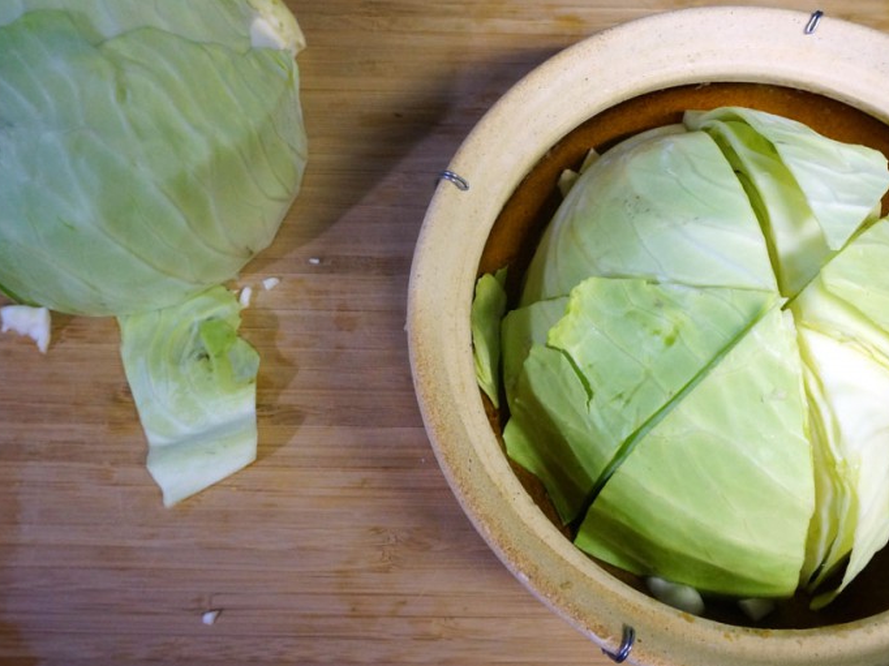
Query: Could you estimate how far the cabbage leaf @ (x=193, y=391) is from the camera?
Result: 15.0 inches
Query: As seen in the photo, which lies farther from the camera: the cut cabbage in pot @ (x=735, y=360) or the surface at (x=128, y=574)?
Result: the surface at (x=128, y=574)
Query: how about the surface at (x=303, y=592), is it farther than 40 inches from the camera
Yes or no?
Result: no
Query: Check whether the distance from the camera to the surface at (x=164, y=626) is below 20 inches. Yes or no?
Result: yes
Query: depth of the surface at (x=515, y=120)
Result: 13.5 inches
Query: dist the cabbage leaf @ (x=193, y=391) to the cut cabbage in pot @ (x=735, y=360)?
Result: 7.9 inches
